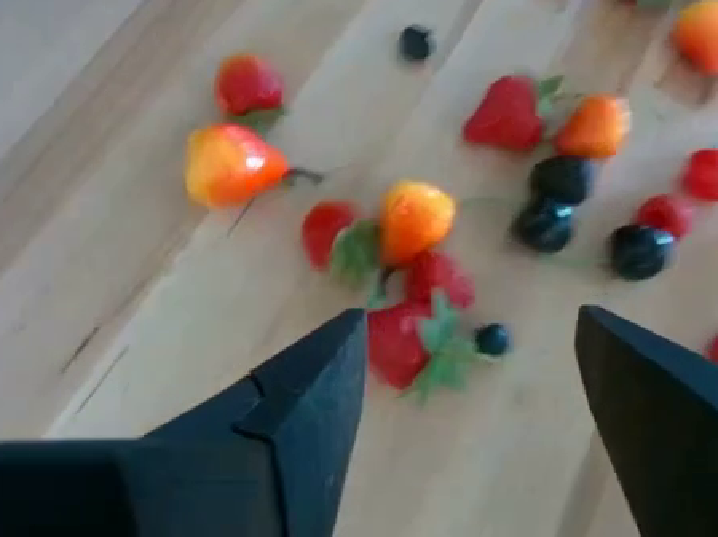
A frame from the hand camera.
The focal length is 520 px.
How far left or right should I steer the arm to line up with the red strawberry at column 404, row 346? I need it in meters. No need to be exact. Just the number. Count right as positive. -0.02
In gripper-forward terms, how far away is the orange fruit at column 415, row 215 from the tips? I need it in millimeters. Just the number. 89
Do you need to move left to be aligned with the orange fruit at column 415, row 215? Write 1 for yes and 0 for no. 1
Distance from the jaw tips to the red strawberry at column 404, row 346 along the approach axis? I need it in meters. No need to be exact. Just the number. 0.06
